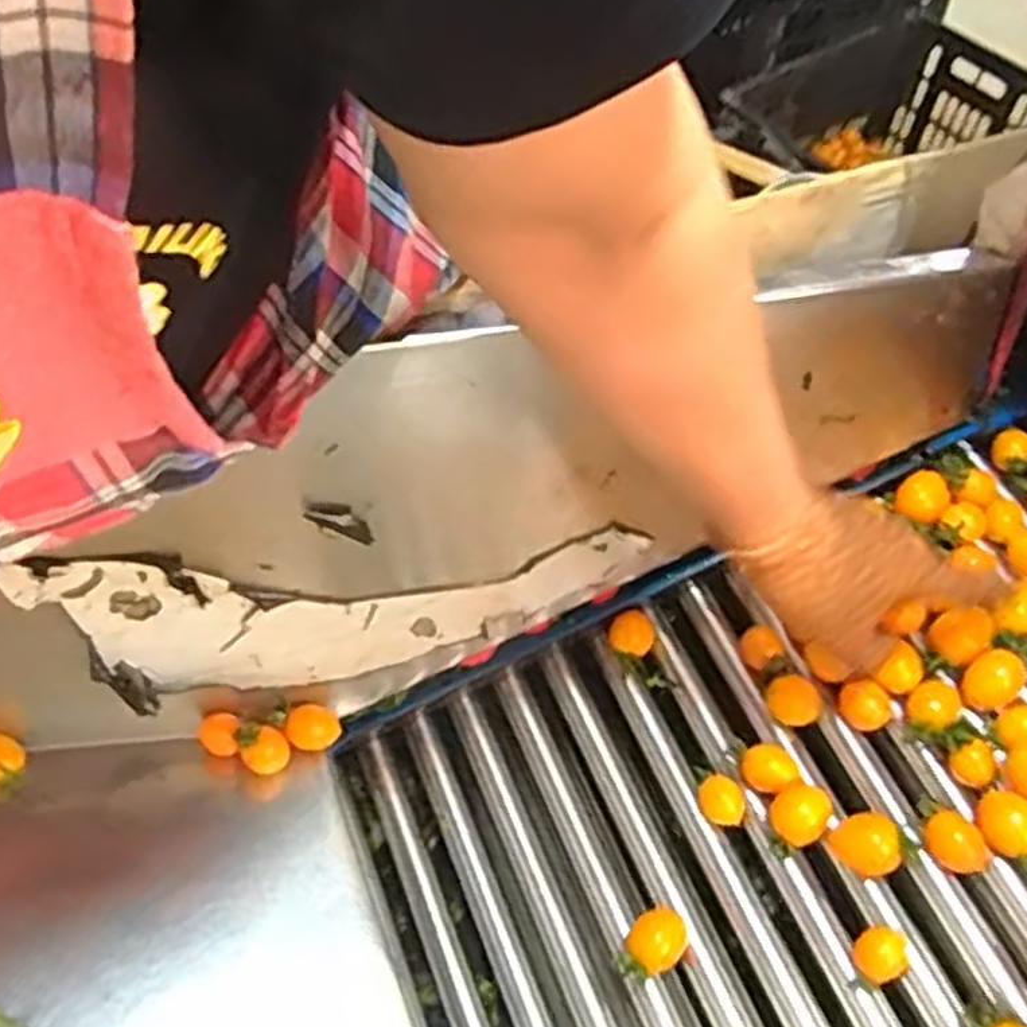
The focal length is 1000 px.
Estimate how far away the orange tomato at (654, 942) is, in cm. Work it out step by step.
Endpoints: (654, 906), (654, 978)
True size ≈ 3.8 cm
Size in the image = 978 - 906 = 72 px
Distance = focal length * true size / size in the image = 1000 * 3.8 / 72 = 52.8 cm
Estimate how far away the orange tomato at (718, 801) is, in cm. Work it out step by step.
Endpoints: (721, 773), (721, 828)
True size ≈ 3.1 cm
Size in the image = 828 - 773 = 55 px
Distance = focal length * true size / size in the image = 1000 * 3.1 / 55 = 56.4 cm
